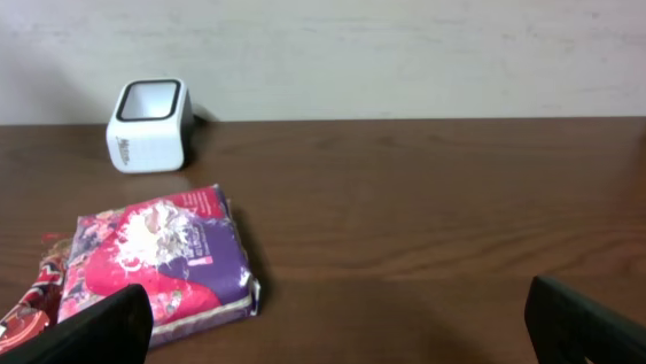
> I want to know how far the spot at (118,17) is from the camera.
0.537 m.
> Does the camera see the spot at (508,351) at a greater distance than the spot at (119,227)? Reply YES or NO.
NO.
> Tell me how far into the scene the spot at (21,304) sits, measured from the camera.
0.252 m.
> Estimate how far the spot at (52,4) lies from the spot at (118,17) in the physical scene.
0.090 m.
